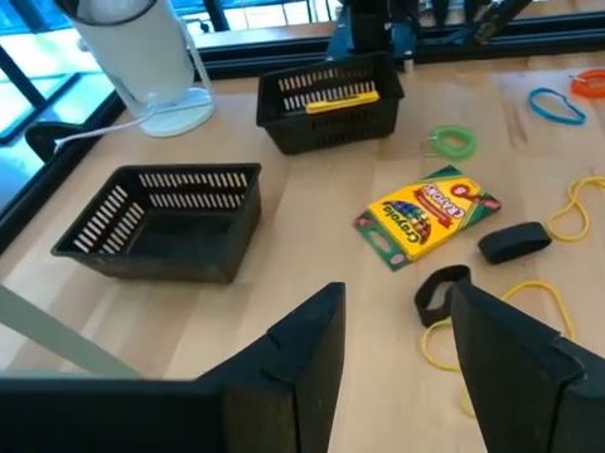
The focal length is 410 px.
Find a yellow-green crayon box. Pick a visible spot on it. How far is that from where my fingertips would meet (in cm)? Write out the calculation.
Where the fingertips would meet: pixel (398, 301), depth ~ 11.0 cm
Yellow-green crayon box: pixel (439, 205), depth ~ 36.9 cm
Forward = object depth - fingertip depth = 36.9 - 11.0 = 25.9 cm
Right of the fingertips ~ 6.1 cm
Down from the fingertips ~ -4.1 cm
Total distance = sqrt(forward**2 + right**2 + down**2) = sqrt(25.9**2 + 6.1**2 + (-4.1)**2) = 26.9 cm
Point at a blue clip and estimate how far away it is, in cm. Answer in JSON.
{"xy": [548, 115], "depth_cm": 45.0}
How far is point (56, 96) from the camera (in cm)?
266.1
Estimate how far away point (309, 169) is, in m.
0.447
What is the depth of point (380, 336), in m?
0.306
